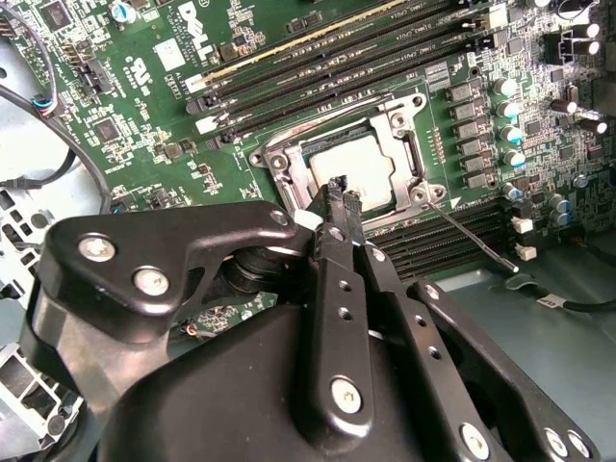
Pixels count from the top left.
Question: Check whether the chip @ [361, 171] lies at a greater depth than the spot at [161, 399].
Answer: Yes

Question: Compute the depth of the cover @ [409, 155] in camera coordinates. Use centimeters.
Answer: Looks like 21.3 centimeters.

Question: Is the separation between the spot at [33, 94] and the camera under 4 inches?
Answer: No

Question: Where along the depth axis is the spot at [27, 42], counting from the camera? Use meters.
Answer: About 0.194 meters from the camera.

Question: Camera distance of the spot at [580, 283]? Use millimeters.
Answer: Maybe 214 millimeters.

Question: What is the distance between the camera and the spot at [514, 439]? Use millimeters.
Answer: It's about 83 millimeters away.

